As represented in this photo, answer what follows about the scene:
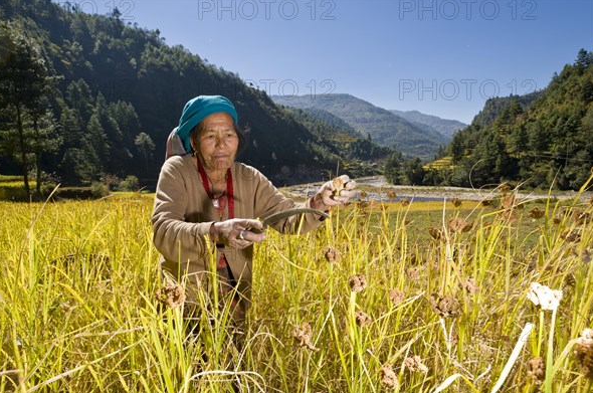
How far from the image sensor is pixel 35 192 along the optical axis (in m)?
22.0

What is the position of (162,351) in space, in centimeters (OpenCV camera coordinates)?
(-38, 44, 94)

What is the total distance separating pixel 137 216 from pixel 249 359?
2768 millimetres

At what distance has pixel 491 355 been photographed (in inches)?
49.8

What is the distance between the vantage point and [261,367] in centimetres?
134

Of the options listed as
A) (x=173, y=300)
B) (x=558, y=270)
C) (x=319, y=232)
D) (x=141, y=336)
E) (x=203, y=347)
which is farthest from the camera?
(x=319, y=232)

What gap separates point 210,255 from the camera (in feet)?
3.91

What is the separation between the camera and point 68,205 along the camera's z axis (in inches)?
288

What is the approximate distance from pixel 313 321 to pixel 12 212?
7.17 meters

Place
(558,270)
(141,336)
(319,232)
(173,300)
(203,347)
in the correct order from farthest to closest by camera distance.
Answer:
(319,232)
(558,270)
(203,347)
(141,336)
(173,300)

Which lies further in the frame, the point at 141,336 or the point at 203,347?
the point at 203,347

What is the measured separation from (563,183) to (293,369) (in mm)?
80343

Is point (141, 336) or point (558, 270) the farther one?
point (558, 270)

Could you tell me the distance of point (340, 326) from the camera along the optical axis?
1.43 m

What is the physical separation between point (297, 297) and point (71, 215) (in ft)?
11.9

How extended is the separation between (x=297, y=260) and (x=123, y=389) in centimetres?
123

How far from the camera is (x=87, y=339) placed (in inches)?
52.4

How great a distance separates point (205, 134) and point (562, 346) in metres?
1.76

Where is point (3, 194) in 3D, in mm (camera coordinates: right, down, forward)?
(-16881, -116, 18853)

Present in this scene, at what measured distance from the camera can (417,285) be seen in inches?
81.8

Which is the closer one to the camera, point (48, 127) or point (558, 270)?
point (558, 270)

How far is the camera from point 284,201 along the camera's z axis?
2113 millimetres

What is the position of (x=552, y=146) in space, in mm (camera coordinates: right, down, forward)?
(59292, -11654, 75959)
